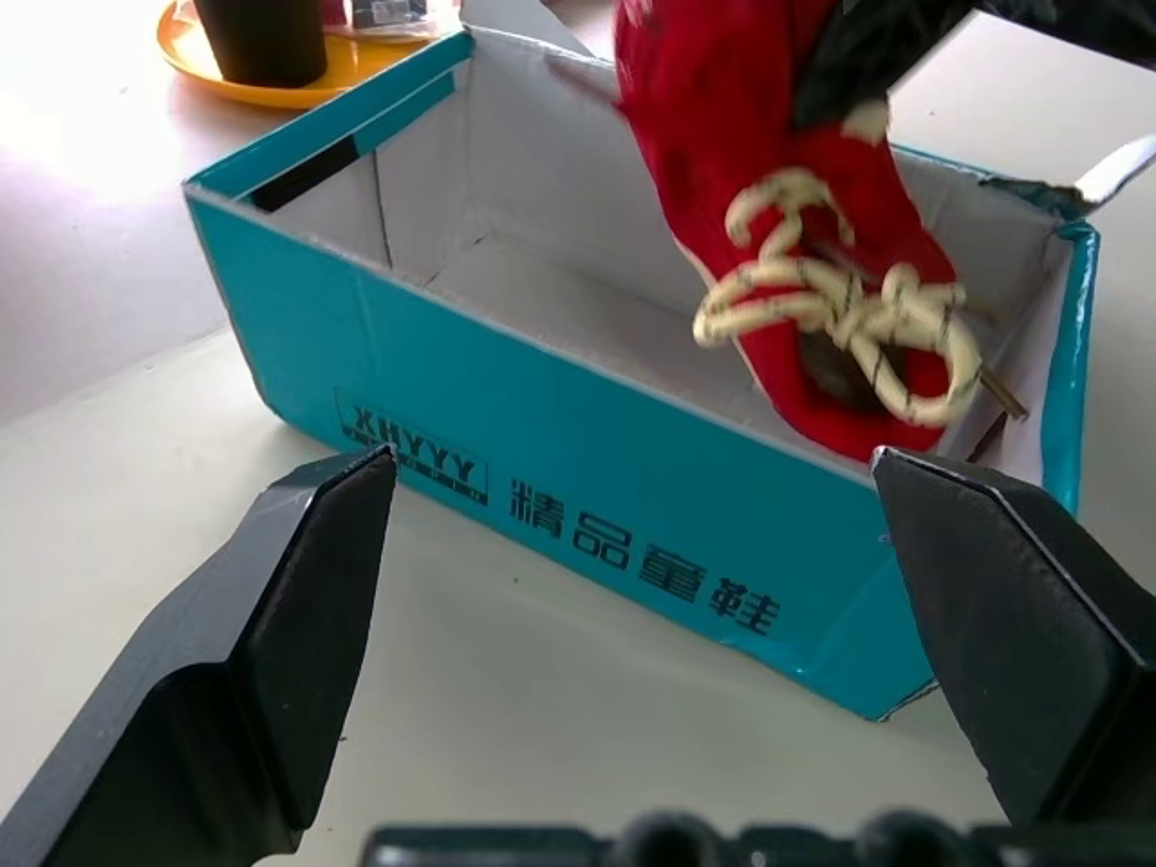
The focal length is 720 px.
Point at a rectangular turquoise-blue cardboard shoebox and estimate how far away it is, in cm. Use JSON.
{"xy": [456, 280], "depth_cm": 29.5}
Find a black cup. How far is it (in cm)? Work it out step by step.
Position in the image: (266, 44)
Opposite edges: (210, 44), (324, 44)
Size in the image = 324 - 210 = 114 px
True size ≈ 5.5 cm
Distance = focal length * true size / size in the image = 720 * 5.5 / 114 = 34.7 cm
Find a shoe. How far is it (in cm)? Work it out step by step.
Position in the image: (804, 235)
Opposite edges: (687, 254), (902, 182)
Size in the image = sqrt((902 - 687)^2 + (254 - 182)^2) = 227 px
True size ≈ 5.9 cm
Distance = focal length * true size / size in the image = 720 * 5.9 / 227 = 18.7 cm
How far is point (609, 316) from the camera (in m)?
0.284
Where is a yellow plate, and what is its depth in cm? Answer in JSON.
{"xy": [194, 58], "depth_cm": 39.1}
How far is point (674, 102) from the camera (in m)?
0.179
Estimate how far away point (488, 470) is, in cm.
19.7
